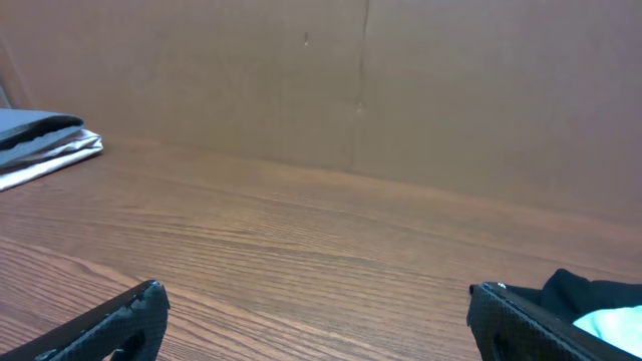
[request] Does the TCP fall short of the dark cloth at [572, 296] after 0.3 m along its heading?
[reply] no
[request] gripper to the dark cloth at [572, 296]: go left or go right? Reply in plain English.
[reply] The dark cloth at [572, 296] is positioned to the gripper's right.
